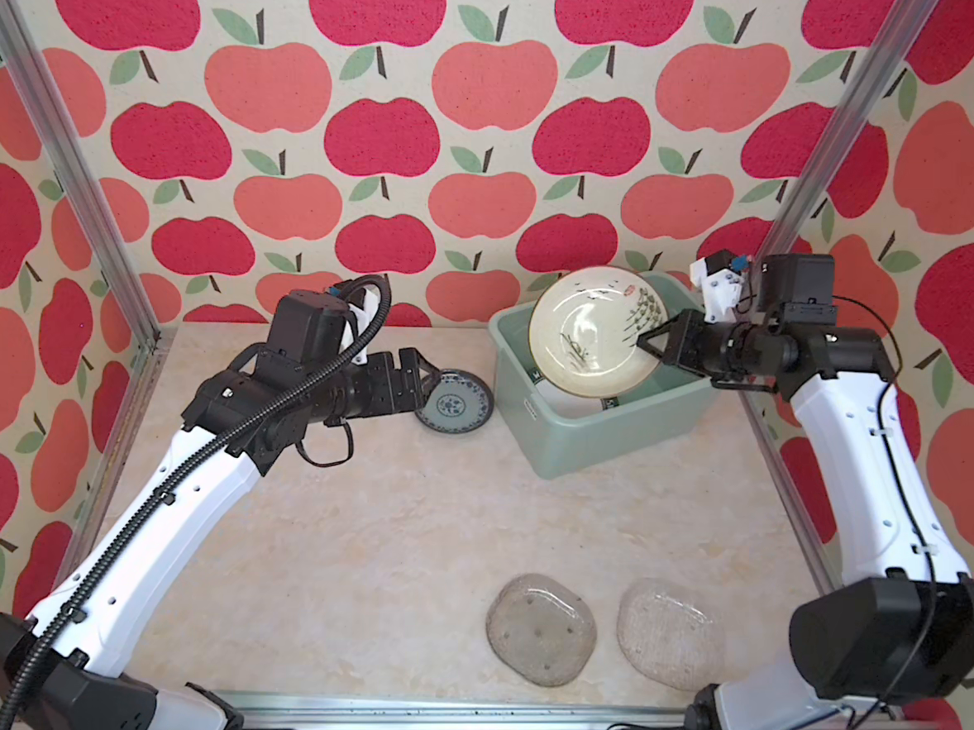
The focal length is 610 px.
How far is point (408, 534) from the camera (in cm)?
95.7
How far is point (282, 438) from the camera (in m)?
0.502
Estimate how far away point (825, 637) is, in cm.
47.1
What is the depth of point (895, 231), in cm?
84.7
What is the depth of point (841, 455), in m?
0.496
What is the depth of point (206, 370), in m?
1.181
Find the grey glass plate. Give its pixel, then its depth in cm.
(540, 629), 86.7 cm
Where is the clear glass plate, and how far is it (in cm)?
(670, 632), 85.7 cm
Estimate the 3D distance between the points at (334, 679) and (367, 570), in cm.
16.0
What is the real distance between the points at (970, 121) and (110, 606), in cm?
105.3
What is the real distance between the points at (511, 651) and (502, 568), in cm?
12.3
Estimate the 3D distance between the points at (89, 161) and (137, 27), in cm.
24.1
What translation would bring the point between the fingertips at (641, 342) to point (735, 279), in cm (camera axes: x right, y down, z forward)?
7.7, -6.7, -8.5
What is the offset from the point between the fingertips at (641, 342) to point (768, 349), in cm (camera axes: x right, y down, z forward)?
3.7, 2.3, -21.6
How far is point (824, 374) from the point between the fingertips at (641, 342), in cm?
27.9
